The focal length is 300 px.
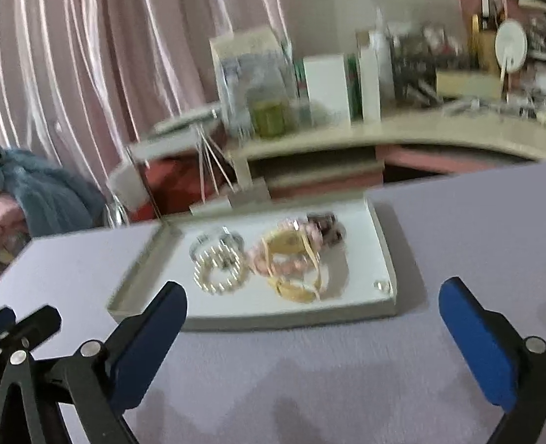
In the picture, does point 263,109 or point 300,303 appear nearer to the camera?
point 300,303

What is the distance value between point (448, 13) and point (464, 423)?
1.22 m

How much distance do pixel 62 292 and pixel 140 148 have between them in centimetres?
42.7

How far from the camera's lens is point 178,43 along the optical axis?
34.32 inches

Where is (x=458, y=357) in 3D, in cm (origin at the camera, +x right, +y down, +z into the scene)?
(13.9, 11.0, 18.8)

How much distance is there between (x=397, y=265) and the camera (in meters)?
0.29

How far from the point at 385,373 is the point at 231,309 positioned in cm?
16.1

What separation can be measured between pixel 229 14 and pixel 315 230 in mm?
919

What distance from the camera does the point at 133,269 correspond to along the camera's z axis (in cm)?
34.9

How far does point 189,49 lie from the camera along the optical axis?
0.90 metres

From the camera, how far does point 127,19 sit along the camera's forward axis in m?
0.84

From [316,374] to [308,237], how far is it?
16.1cm

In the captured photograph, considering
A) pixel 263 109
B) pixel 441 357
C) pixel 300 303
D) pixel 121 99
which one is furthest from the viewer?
pixel 121 99

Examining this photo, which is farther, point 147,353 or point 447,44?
point 447,44

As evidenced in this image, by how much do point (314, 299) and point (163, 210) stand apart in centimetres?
63.4

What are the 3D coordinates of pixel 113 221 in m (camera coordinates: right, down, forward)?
(-0.514, 0.008, 0.884)

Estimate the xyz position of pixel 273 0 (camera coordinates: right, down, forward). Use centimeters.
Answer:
(-2.2, -71.2, 80.3)

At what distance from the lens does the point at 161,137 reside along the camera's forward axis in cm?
75.1

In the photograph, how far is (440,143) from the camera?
0.65 metres

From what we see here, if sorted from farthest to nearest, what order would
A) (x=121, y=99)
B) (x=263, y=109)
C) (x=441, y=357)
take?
(x=121, y=99) > (x=263, y=109) > (x=441, y=357)

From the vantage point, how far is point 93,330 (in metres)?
0.30

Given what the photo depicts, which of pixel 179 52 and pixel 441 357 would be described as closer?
pixel 441 357

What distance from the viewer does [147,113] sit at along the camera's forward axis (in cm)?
101.8
